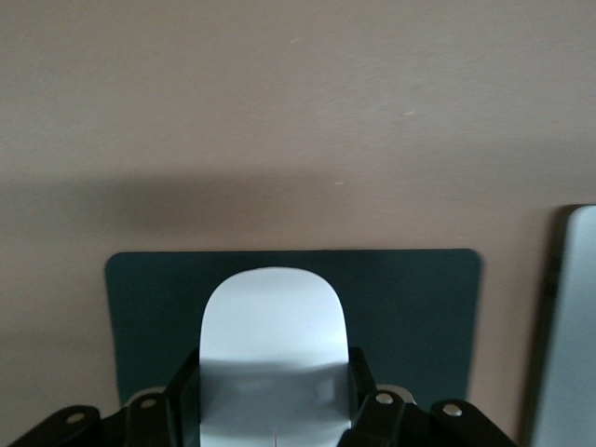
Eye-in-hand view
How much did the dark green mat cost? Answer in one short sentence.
I can't tell what the mat cost from the photo.
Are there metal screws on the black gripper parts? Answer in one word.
Yes
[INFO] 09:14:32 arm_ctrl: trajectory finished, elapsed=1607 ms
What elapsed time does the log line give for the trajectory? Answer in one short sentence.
The log gives an elapsed time of 1607 ms.
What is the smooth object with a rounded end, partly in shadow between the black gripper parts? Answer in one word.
Mouse
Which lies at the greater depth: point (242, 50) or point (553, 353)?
Point (553, 353)
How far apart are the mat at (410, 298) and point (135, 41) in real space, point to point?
~19.7 centimeters
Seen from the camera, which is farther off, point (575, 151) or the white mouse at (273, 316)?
Point (575, 151)
